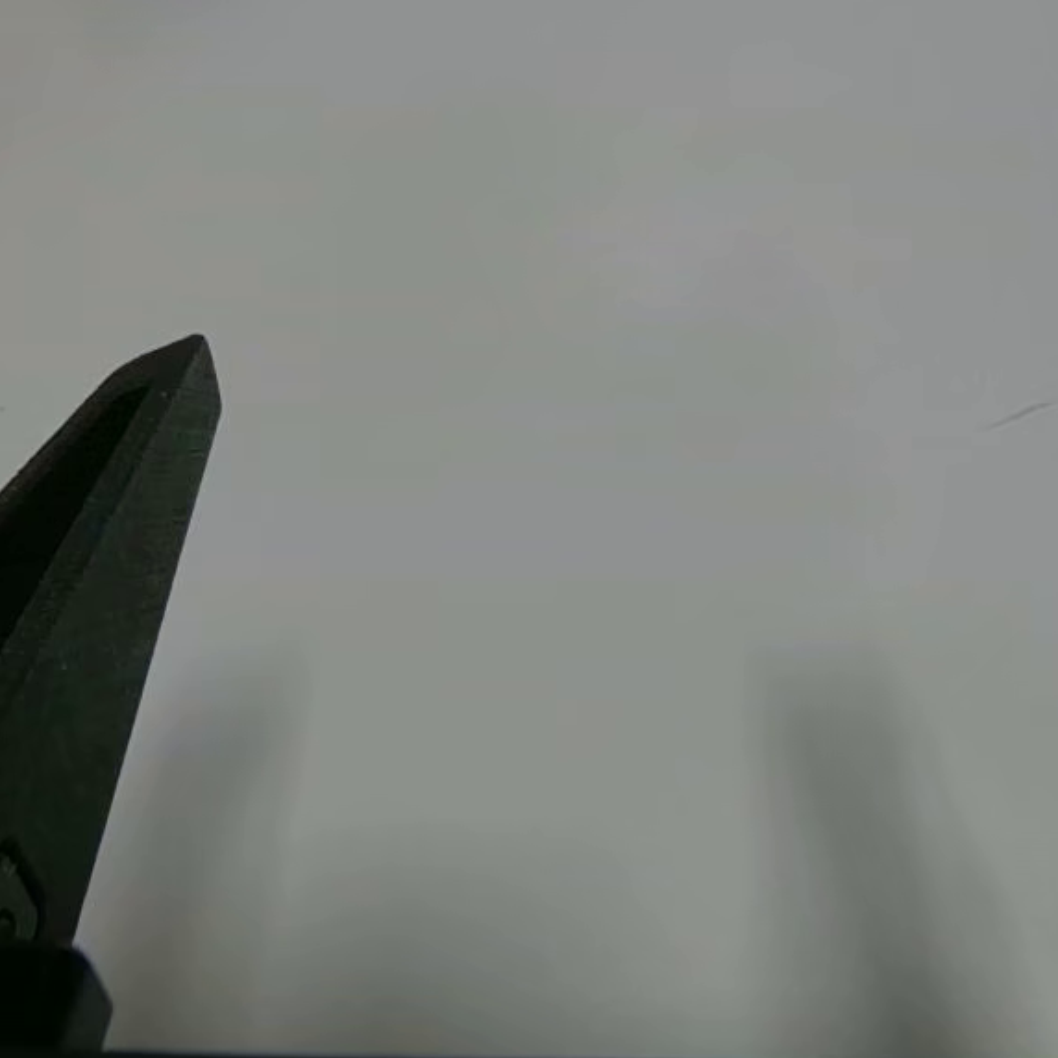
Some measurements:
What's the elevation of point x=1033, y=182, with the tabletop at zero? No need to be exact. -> Approximately 0 mm.
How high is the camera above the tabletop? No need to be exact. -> Approximately 188 mm.
